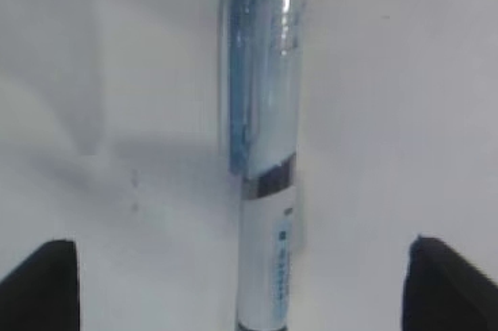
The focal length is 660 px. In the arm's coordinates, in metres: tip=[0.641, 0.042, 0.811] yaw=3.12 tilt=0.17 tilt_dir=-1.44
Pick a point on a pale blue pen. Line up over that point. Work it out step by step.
Pale blue pen: pixel (267, 176)
Going straight down, the gripper lands at: (242, 233)
Offset right in the image: about 0.005 m
Offset up in the image: about 0.013 m
Image right, in the arm's axes = (cos(yaw), sin(yaw)) = (cos(3.12), sin(3.12)) = (-1.000, 0.022)
Image up, in the arm's axes = (-sin(yaw), cos(yaw)) = (-0.022, -1.000)
Move = offset right * image right + offset up * image up = 0.005 * (-1.000, 0.022) + 0.013 * (-0.022, -1.000) = (-0.005, -0.013) m
Target = tip + move = (0.641, 0.042) + (-0.005, -0.013) = (0.636, 0.029) m
Distance to move = sqrt((-0.005)^2 + (-0.013)^2) = 0.014 m
Lined up already (within 0.02 m)? 0.014 < 0.02, so yes
